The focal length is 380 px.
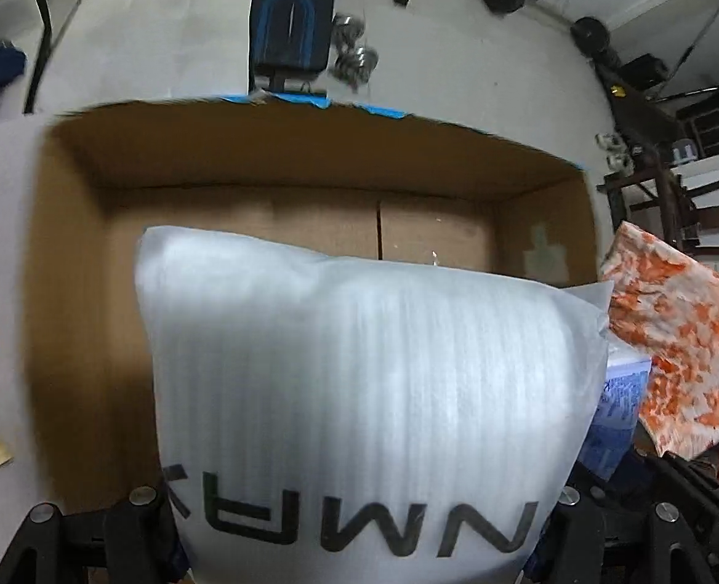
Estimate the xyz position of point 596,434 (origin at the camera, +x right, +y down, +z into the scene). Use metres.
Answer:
(0.095, 0.055, 0.121)

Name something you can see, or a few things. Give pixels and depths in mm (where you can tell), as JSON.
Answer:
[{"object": "open cardboard box", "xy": [72, 269], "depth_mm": 155}, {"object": "white foam pouch", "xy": [367, 411], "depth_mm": 63}, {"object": "orange-patterned cloth", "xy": [682, 357]}]

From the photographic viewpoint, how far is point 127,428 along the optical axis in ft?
0.671

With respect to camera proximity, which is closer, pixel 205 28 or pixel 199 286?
pixel 199 286

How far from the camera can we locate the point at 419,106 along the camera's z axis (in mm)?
1198

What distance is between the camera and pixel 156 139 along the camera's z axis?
0.531 feet

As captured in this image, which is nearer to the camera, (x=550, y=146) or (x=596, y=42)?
(x=550, y=146)

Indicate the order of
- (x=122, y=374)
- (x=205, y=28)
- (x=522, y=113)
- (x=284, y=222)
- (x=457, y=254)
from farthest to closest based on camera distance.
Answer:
1. (x=522, y=113)
2. (x=205, y=28)
3. (x=457, y=254)
4. (x=284, y=222)
5. (x=122, y=374)

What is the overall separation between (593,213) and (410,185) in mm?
137

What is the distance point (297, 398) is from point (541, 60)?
218.3cm

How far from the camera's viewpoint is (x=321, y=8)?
948 millimetres

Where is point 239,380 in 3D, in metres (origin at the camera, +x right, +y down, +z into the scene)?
(-0.021, 0.015, 0.063)

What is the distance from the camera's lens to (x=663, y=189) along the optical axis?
1204mm

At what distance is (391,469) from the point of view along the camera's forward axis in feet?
0.203

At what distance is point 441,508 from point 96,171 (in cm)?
23.3

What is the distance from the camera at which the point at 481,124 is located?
1301mm

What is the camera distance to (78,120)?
0.405 ft

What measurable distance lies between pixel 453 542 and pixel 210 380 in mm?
57
